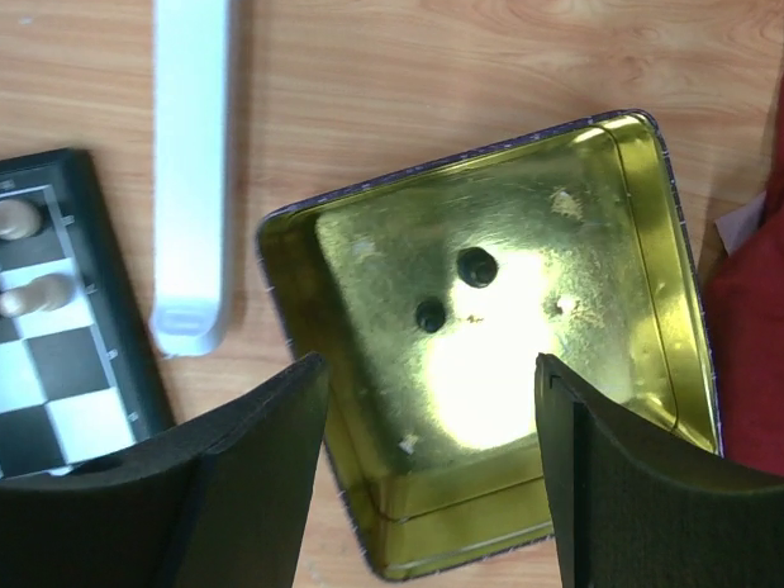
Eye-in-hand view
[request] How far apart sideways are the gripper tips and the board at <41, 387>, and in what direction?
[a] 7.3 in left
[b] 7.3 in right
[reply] a
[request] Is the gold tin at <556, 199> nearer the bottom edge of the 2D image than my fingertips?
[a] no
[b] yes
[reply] a
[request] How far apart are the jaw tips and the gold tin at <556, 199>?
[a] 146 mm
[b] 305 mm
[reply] a
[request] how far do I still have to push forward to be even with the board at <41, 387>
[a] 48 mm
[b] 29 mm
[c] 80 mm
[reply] a
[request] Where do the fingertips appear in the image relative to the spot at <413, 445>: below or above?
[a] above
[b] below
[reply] a
